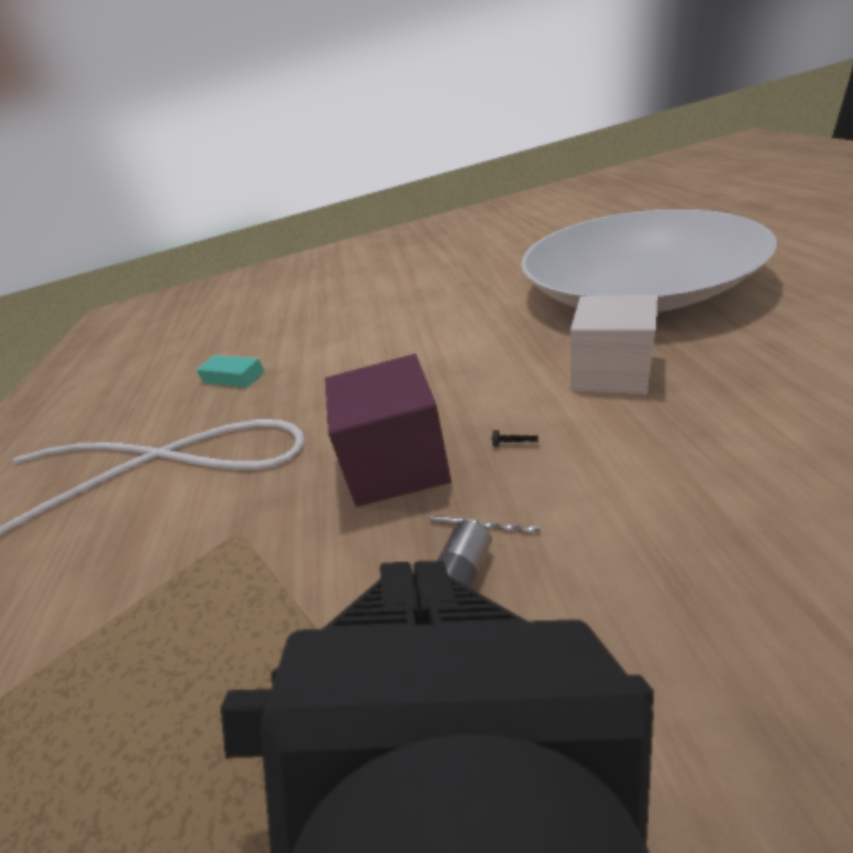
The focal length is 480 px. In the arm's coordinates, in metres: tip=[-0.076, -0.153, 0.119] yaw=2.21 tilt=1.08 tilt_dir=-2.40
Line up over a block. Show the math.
Block: at (386, 430)
Spot straight below the gripper: (431, 639)
Offset right in the image ≈ -0.007 m
Offset up in the image ≈ 0.093 m
Image right, in the arm's axes = (cos(yaw), sin(yaw)) = (cos(2.21), sin(2.21)) = (-0.597, 0.803)
Image up, in the arm's axes = (-sin(yaw), cos(yaw)) = (-0.803, -0.597)
Move = offset right * image right + offset up * image up = -0.007 * (-0.597, 0.803) + 0.093 * (-0.803, -0.597) = (-0.071, -0.061) m
New position = tip + move = (-0.076, -0.153) + (-0.071, -0.061) = (-0.147, -0.214) m
Distance to move = sqrt((-0.071)^2 + (-0.061)^2) = 0.094 m
Lined up before moving (within 0.02 m)? 0.094 >= 0.02, so no
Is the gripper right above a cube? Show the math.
Cube: at (613, 343)
Spot straight below the gripper: (431, 639)
Offset right in the image ≈ 0.126 m
Offset up in the image ≈ 0.148 m
Image right, in the arm's axes = (cos(yaw), sin(yaw)) = (cos(2.21), sin(2.21)) = (-0.597, 0.803)
Image up, in the arm's axes = (-sin(yaw), cos(yaw)) = (-0.803, -0.597)
Move = offset right * image right + offset up * image up = 0.126 * (-0.597, 0.803) + 0.148 * (-0.803, -0.597) = (-0.194, 0.013) m
New position = tip + move = (-0.076, -0.153) + (-0.194, 0.013) = (-0.270, -0.140) m
Distance to move = sqrt((-0.194)^2 + 0.013^2) = 0.194 m
Lined up (within 0.02 m)? 0.194 >= 0.02, so no
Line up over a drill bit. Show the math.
Drill bit: at (489, 525)
Spot straight below the gripper: (431, 639)
Offset right in the image ≈ 0.033 m
Offset up in the image ≈ 0.060 m
Image right, in the arm's axes = (cos(yaw), sin(yaw)) = (cos(2.21), sin(2.21)) = (-0.597, 0.803)
Image up, in the arm's axes = (-sin(yaw), cos(yaw)) = (-0.803, -0.597)
Move = offset right * image right + offset up * image up = 0.033 * (-0.597, 0.803) + 0.060 * (-0.803, -0.597) = (-0.068, -0.009) m
New position = tip + move = (-0.076, -0.153) + (-0.068, -0.009) = (-0.144, -0.162) m
Distance to move = sqrt((-0.068)^2 + (-0.009)^2) = 0.069 m
Lined up before moving (within 0.02 m)? 0.069 >= 0.02, so no
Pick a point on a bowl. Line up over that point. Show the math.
Bowl: at (649, 256)
Spot straight below the gripper: (431, 639)
Offset right in the image ≈ 0.225 m
Offset up in the image ≈ 0.313 m
Image right, in the arm's axes = (cos(yaw), sin(yaw)) = (cos(2.21), sin(2.21)) = (-0.597, 0.803)
Image up, in the arm's axes = (-sin(yaw), cos(yaw)) = (-0.803, -0.597)
Move = offset right * image right + offset up * image up = 0.225 * (-0.597, 0.803) + 0.313 * (-0.803, -0.597) = (-0.386, -0.006) m
New position = tip + move = (-0.076, -0.153) + (-0.386, -0.006) = (-0.462, -0.159) m
Distance to move = sqrt((-0.386)^2 + (-0.006)^2) = 0.386 m
Lined up before moving (within 0.02 m)? 0.386 >= 0.02, so no
